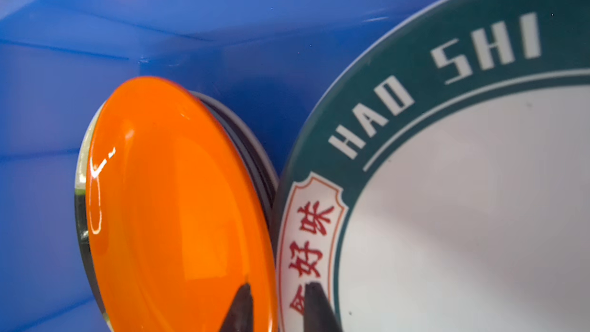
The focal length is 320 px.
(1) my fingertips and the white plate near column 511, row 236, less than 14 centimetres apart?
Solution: yes
